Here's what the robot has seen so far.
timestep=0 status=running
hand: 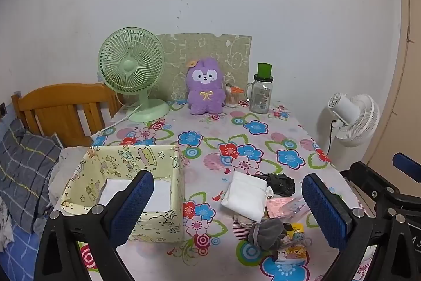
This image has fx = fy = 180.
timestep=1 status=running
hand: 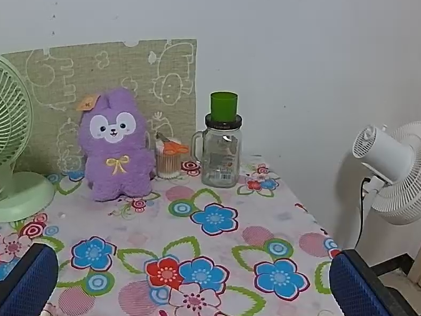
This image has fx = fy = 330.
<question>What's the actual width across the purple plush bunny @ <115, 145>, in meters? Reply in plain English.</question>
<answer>From the image, the width of the purple plush bunny @ <115, 145> is estimated at 0.128 metres.</answer>
